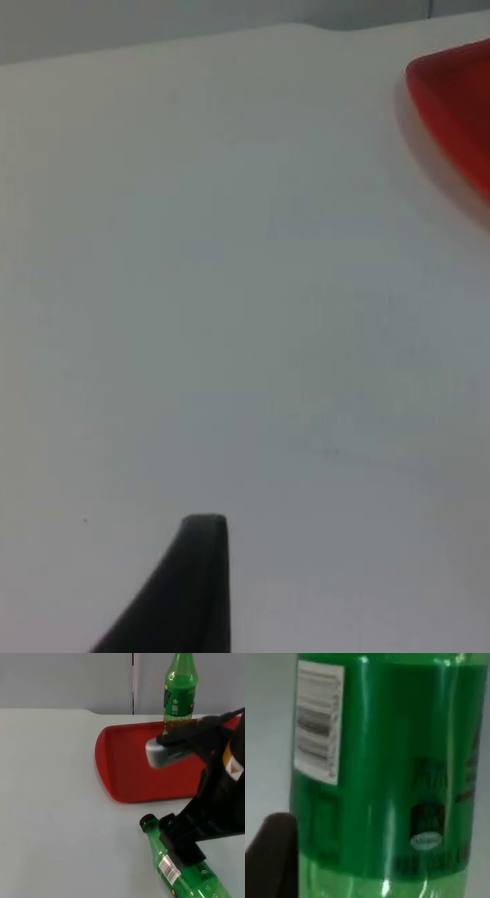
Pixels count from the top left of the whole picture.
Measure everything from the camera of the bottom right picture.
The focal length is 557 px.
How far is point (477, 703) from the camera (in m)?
0.17
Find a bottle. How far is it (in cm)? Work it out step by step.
Pixel: (392, 739)
Edge pixels: (296, 680), (485, 689)
Span in the image = √((485 - 296)² + (689 - 680)²) = 189 px
Real span ≈ 5.8 cm
Depth = focal length · real span / span in the image = 557 · 5.8 / 189 = 17.1 cm
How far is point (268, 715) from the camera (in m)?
0.22
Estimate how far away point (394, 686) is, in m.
0.16
